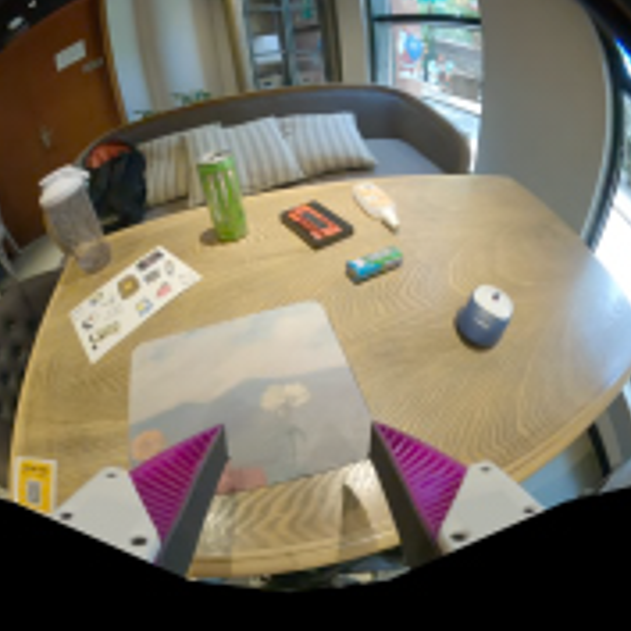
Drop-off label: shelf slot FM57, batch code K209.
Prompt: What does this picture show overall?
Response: A gripper with two purple-ribbed fingers reaches over a wooden table holding assorted small items, with a cushioned sofa behind it.

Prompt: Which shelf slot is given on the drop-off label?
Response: FM57

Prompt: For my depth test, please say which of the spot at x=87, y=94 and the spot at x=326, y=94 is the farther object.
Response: The spot at x=87, y=94.

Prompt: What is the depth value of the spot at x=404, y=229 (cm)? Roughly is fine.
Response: 52 cm.

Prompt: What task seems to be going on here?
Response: Picking up or arranging tabletop items

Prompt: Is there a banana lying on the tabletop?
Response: No, there is no banana on the tabletop.

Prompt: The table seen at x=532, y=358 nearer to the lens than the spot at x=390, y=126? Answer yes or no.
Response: Yes.

